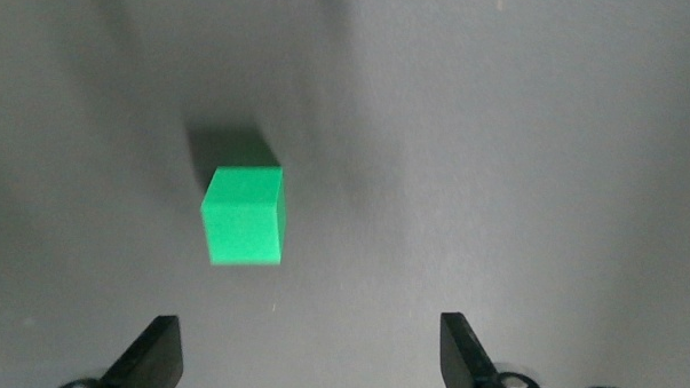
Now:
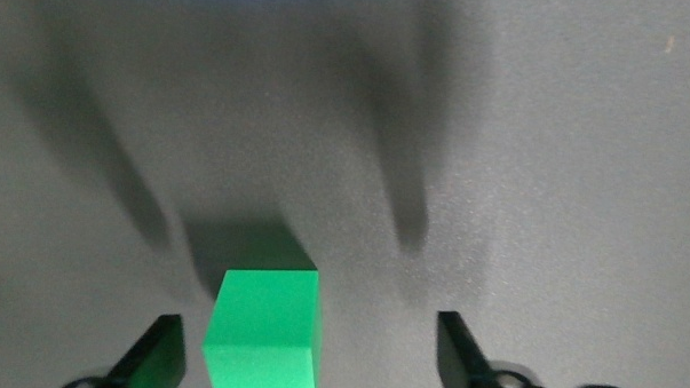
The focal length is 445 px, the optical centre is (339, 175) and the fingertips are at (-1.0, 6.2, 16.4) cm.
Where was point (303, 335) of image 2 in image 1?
[270, 197]
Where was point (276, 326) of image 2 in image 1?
[252, 194]
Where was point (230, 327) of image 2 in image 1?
[220, 194]
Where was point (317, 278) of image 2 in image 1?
[281, 172]
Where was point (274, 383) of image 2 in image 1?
[250, 237]
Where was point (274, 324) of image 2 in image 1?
[250, 193]
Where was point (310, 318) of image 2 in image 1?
[276, 191]
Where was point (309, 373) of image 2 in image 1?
[275, 228]
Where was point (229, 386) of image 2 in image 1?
[219, 240]
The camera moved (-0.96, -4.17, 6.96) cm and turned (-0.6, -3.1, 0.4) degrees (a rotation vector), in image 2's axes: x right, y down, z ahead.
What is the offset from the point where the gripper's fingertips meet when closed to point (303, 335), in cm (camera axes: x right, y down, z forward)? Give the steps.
Match in image 1: (270, 197)
Lens distortion: small
With the camera's turn undone = (270, 197) rotated by (0.6, 3.1, -0.4) degrees = (295, 193)
Shift in y = 193 - 335 = -142 px
Pixels from centre = 193 - 175 = 18 px
Depth = (focal length * move down - pixels from centre * move ahead) / shift = (445 * (-4.17) - 18 * 6.96) / (-142) = (-1855.65 - 125.28) / (-142) = -1980.93 / (-142) = 14.0 cm
Right of the camera = (x - centre x) * depth / focal length = (303 - 339) * 14.0 / 445 = -1.1 cm
Down from the camera = (y - centre y) * depth / focal length = (335 - 175) * 14.0 / 445 = 5.0 cm
From the fingertips = (right, down, depth) - fingertips = (-1.1, 5.0, 14.0) - (-1.0, 6.2, 16.4) = (-0.1, -1.2, -2.4) cm
Between the fingers? maybe
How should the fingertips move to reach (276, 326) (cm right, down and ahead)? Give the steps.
Match in image 1: (252, 194)
Lens distortion: small
With the camera's turn undone = (252, 194) rotated by (0.6, 3.1, -0.4) degrees = (277, 190)
Shift in y = 190 - 326 = -136 px
Pixels from centre = 190 - 175 = 15 px
Depth = (focal length * move down - pixels from centre * move ahead) / shift = (445 * (-4.17) - 15 * 6.96) / (-136) = (-1855.65 - 104.4) / (-136) = -1960.05 / (-136) = 14.4 cm
Right of the camera = (x - centre x) * depth / focal length = (276 - 339) * 14.4 / 445 = -2.0 cm
Down from the camera = (y - centre y) * depth / focal length = (326 - 175) * 14.4 / 445 = 4.9 cm
From the fingertips = (right, down, depth) - fingertips = (-2.0, 4.9, 14.4) - (-1.0, 6.2, 16.4) = (-1.0, -1.3, -2.0) cm
Between the fingers? maybe
